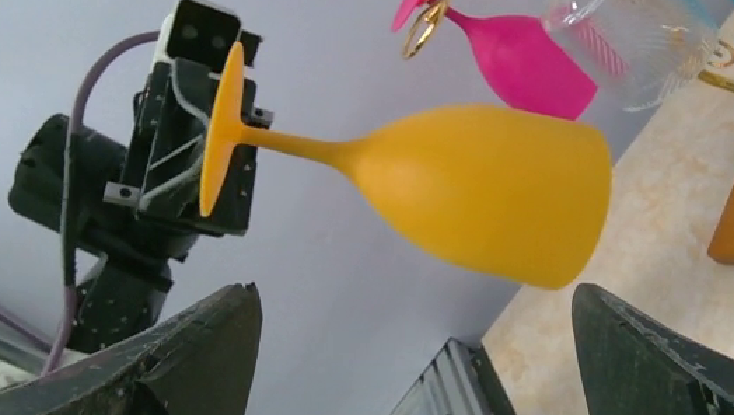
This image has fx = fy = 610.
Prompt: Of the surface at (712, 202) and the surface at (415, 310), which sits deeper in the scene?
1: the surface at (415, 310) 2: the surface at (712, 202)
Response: 1

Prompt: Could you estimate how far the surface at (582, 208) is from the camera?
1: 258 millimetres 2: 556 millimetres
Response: 1

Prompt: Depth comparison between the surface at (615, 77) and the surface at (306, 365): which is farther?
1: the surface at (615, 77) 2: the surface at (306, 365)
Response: 2

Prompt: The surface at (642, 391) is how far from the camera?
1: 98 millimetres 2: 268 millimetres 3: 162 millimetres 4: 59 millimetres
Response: 1

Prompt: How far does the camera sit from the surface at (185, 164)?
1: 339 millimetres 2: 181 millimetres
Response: 1

